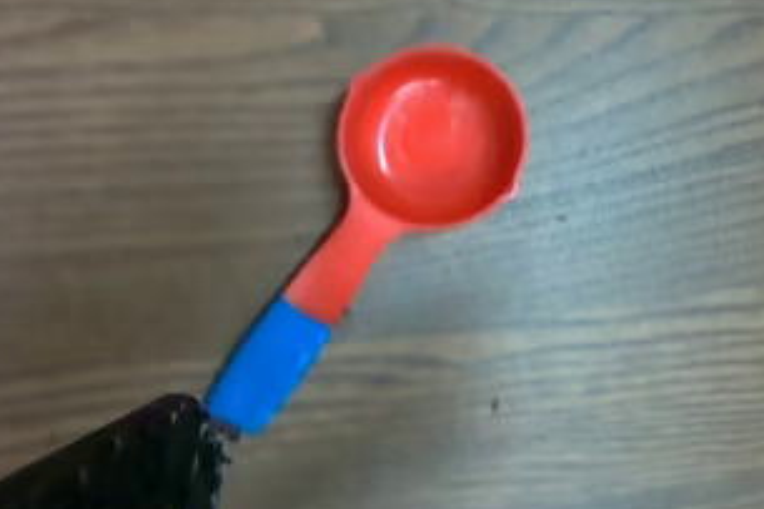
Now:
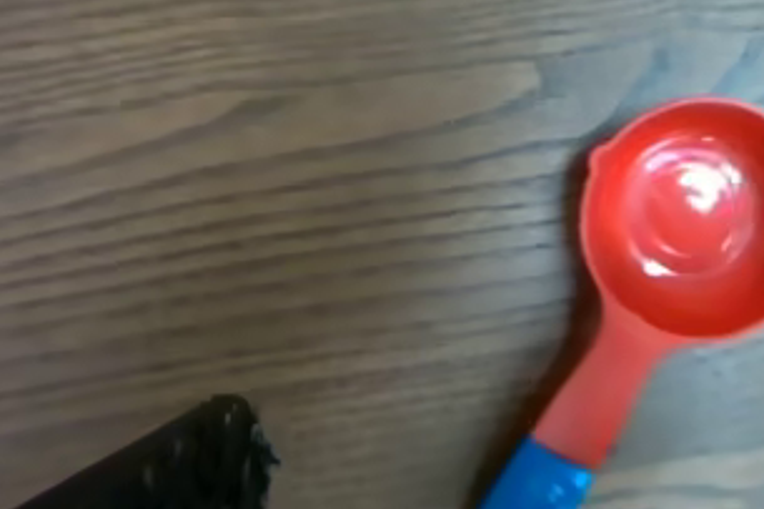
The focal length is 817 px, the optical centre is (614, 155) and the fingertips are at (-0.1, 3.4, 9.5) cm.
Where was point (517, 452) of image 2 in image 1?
[270, 310]
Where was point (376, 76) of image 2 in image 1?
[190, 12]
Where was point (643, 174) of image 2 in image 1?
[389, 98]
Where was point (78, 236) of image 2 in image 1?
out of view
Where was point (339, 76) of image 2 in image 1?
[157, 8]
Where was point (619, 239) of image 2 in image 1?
[365, 146]
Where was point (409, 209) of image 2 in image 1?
[204, 119]
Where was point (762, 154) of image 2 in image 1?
[484, 93]
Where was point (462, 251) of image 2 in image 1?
[246, 157]
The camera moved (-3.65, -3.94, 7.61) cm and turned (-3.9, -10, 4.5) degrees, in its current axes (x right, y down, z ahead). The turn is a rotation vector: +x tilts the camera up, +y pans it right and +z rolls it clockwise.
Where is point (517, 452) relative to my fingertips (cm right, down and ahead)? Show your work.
Match in image 1: (270, 310)
Lens distortion: small
Corrected for the turn = (270, 310) rotated by (3.9, 10, -4.5) degrees = (441, 266)
Disparity in y = 266 - 452 = -186 px
Pixels from centre = 266 - 155 = 111 px
Depth = (focal length * move down - pixels from centre * move ahead) / disparity = (817 * (-3.94) - 111 * 7.61) / (-186) = (-3218.98 - 844.71) / (-186) = -4063.69 / (-186) = 21.8 cm
Right of the camera = (x - centre x) * depth / focal length = (517 - 614) * 21.8 / 817 = -2.6 cm
Down from the camera = (y - centre y) * depth / focal length = (452 - 155) * 21.8 / 817 = 7.9 cm
From the fingertips = (right, down, depth) - fingertips = (-2.6, 7.9, 21.8) - (-0.1, 3.4, 9.5) = (-2.5, 4.5, 12.3) cm
Between the fingers? no
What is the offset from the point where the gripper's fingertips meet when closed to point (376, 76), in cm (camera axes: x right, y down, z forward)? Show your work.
Match in image 1: (190, 12)
Lens distortion: small
Corrected for the turn = (190, 12) rotated by (3.9, 10, -4.5) degrees = (342, -7)
Disparity in y = -7 - 76 = -83 px
Pixels from centre = -7 - 155 = -162 px
Depth = (focal length * move down - pixels from centre * move ahead) / disparity = (817 * (-3.94) - (-162) * 7.61) / (-83) = (-3218.98 - (-1232.82)) / (-83) = -1986.16 / (-83) = 23.9 cm
Right of the camera = (x - centre x) * depth / focal length = (376 - 614) * 23.9 / 817 = -7.0 cm
Down from the camera = (y - centre y) * depth / focal length = (76 - 155) * 23.9 / 817 = -2.3 cm
From the fingertips = (right, down, depth) - fingertips = (-7.0, -2.3, 23.9) - (-0.1, 3.4, 9.5) = (-6.9, -5.7, 14.4) cm
Between the fingers? no
